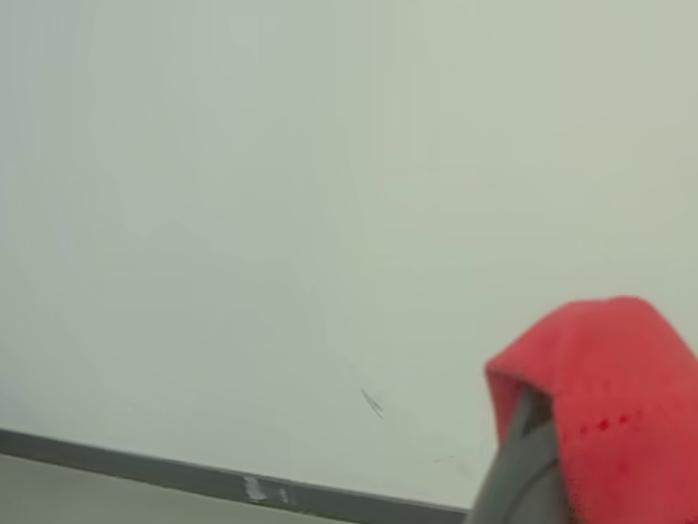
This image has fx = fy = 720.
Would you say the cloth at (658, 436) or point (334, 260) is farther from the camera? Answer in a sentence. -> Point (334, 260) is further away.
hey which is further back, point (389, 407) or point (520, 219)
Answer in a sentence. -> Point (389, 407) is the farther one.
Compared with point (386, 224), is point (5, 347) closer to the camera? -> nope
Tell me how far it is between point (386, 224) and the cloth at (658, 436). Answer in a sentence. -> My estimate is 60.4 cm.
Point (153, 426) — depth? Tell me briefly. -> 98.4 cm.
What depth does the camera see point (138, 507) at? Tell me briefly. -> 99.2 cm.
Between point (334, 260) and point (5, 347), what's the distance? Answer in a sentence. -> My estimate is 55.8 cm.
